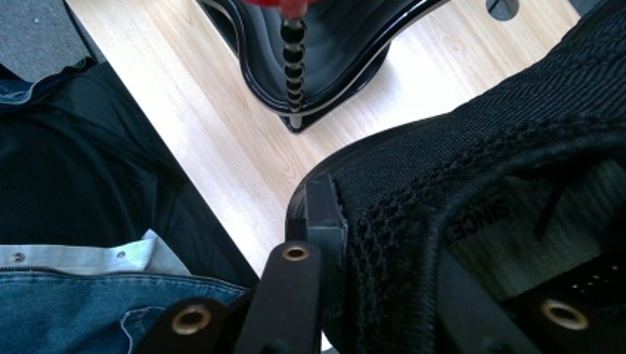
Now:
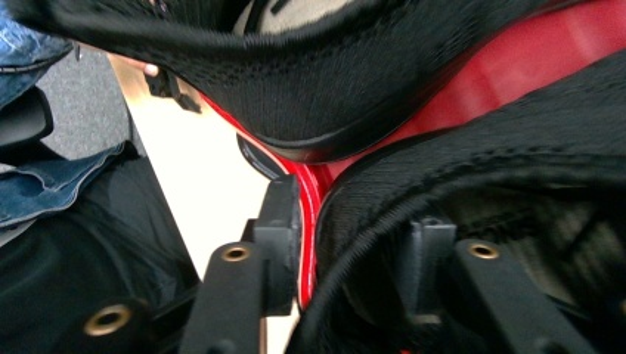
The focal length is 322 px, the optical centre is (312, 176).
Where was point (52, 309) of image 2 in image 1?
[24, 192]
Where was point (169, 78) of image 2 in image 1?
out of view
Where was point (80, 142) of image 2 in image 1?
hidden
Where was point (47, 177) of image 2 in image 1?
[2, 87]
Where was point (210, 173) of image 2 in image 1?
[161, 42]
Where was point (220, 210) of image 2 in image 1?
[180, 77]
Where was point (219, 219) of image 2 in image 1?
[180, 86]
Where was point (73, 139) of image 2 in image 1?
hidden
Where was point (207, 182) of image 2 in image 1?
[160, 51]
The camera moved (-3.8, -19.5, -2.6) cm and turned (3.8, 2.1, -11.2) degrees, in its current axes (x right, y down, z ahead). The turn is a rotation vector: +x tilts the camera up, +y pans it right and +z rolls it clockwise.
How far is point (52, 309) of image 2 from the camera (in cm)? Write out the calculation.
In image 1: (24, 192)
Lens distortion: small
With the camera's turn undone = (24, 192) rotated by (-3.8, -2.1, 11.2) degrees = (3, 155)
Parallax in y = 155 − 309 = -154 px
Pixels from centre = 155 − 176 = -21 px
Depth = (focal length × move down − pixels from centre × move ahead) ÷ parallax = (322 × (-19.5) − (-21) × (-2.6)) ÷ (-154) = (-6279 − 54.6) ÷ (-154) = -6333.6 ÷ (-154) = 41.1 cm
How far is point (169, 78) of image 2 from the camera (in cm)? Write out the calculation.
In image 1: out of view, so can't triangulate
Estimated depth ≈ 40.2 cm
